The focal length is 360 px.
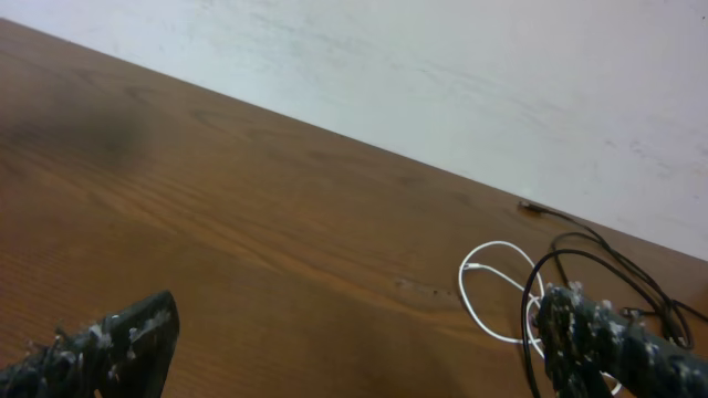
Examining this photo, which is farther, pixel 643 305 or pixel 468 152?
pixel 468 152

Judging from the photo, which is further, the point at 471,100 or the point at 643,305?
the point at 471,100

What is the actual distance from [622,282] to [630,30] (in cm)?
33.5

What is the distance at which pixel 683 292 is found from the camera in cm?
48.5

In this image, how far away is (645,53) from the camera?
48.3 centimetres

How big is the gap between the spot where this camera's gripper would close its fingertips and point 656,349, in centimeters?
6.4

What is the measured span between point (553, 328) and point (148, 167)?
0.419 meters

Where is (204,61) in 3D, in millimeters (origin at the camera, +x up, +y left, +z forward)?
(235, 253, 615)

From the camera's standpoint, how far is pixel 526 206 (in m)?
0.577

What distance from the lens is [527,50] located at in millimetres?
510

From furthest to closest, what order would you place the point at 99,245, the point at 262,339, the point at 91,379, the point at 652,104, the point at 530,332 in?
the point at 652,104 > the point at 530,332 > the point at 99,245 > the point at 262,339 > the point at 91,379

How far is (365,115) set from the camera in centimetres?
60.2

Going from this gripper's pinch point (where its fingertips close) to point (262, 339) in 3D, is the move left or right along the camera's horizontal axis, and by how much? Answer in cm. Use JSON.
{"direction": "left", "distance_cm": 6.4}

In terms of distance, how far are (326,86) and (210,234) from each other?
34.6cm

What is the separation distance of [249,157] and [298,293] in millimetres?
233

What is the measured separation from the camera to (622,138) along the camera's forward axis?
0.539m

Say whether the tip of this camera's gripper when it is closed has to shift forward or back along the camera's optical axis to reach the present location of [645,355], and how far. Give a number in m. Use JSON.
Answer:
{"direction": "back", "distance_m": 0.029}

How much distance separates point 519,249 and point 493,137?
202 mm

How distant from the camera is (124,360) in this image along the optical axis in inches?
2.79

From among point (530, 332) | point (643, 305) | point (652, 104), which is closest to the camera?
point (530, 332)

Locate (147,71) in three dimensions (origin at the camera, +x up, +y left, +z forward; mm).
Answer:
(223, 358, 628)

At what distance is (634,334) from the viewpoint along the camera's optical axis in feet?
0.230

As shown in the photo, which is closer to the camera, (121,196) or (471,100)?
(121,196)

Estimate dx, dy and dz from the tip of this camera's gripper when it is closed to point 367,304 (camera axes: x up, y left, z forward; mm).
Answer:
(-60, -15, 223)

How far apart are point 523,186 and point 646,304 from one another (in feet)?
0.781

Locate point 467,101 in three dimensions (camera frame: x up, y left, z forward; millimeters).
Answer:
(150, -182, 558)

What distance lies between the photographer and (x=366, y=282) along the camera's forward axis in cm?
34.0
